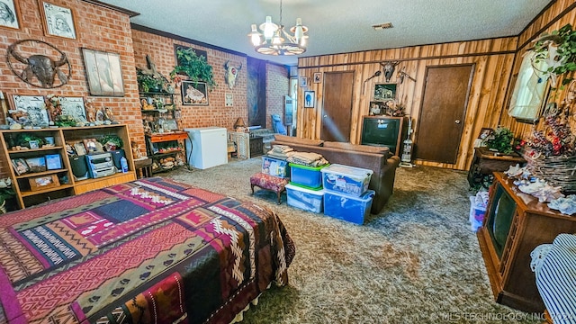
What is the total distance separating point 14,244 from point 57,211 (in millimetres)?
353

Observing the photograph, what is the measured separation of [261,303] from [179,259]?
82cm

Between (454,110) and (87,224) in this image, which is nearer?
(87,224)

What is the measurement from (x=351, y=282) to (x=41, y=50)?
418 centimetres

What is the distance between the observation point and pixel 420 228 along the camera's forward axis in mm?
2514

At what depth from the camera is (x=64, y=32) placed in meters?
2.81

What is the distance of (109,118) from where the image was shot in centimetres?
327

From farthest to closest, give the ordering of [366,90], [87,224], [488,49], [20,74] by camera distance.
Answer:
[366,90] > [488,49] > [20,74] > [87,224]

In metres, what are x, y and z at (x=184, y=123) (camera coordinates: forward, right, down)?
(4.78, -2.17, -0.80)

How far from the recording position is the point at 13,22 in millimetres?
2475

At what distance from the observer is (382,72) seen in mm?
5180

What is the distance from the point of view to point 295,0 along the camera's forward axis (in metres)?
2.75

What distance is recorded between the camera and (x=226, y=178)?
4055mm

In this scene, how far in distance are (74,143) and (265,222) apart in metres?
3.20

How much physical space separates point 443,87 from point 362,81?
1.66 metres

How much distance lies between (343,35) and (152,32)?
341 cm

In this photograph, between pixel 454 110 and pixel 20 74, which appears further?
pixel 454 110

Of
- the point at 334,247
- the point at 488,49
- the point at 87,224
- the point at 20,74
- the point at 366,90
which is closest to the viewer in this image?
the point at 87,224

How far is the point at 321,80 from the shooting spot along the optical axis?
6.02m

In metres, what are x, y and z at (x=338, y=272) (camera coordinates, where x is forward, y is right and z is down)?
(1.85, 0.41, 0.90)

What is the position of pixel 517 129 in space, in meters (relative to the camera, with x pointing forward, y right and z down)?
(3.32, 3.35, -0.48)

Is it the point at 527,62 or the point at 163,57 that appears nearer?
the point at 527,62

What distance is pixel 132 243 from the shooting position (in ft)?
3.62
